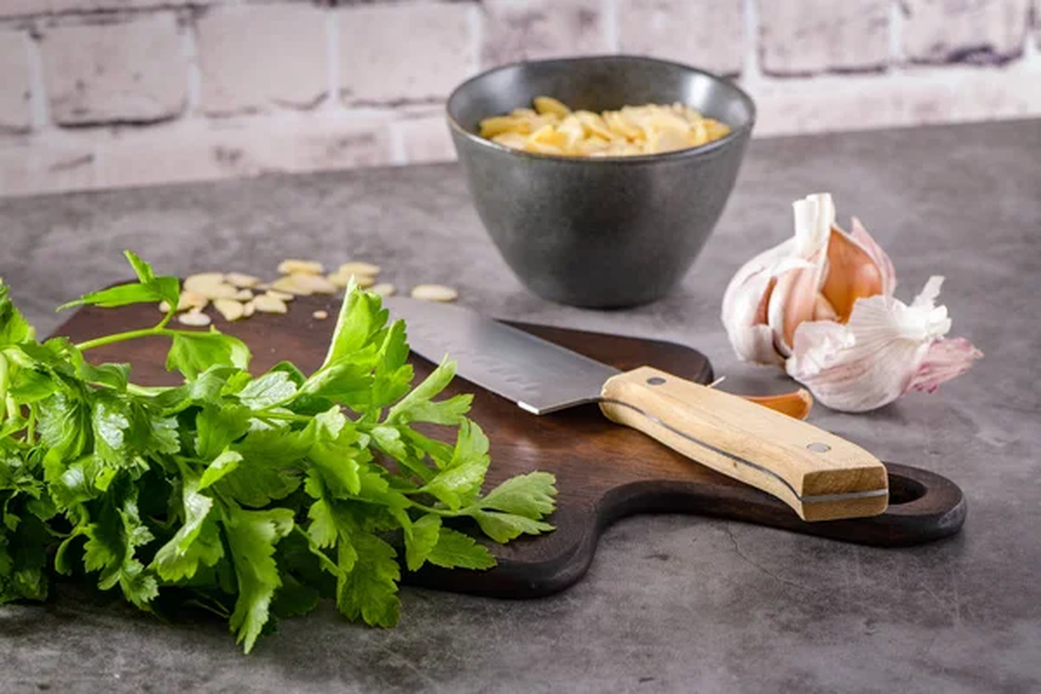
[request] Grasp planning: width of the gray ceramic bowl at 601,198? Use centimeters.
[reply] 12.3 cm
